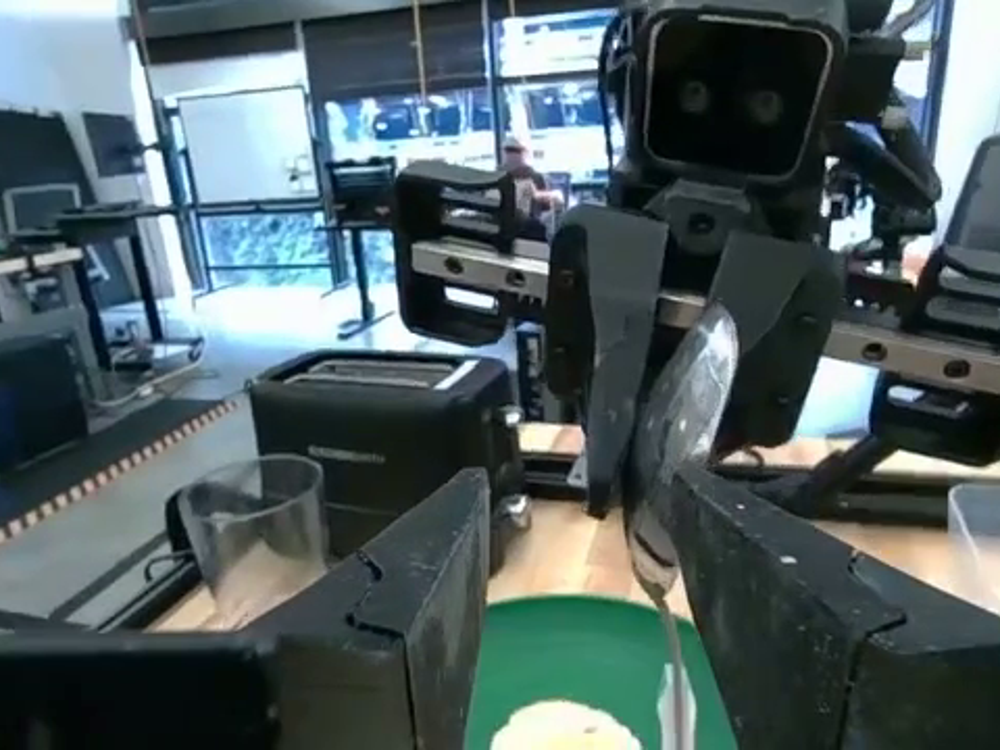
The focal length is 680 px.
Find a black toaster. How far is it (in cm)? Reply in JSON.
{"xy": [401, 417], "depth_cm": 53.4}
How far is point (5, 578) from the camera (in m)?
2.09
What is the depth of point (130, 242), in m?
4.12
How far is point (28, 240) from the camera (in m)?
3.43
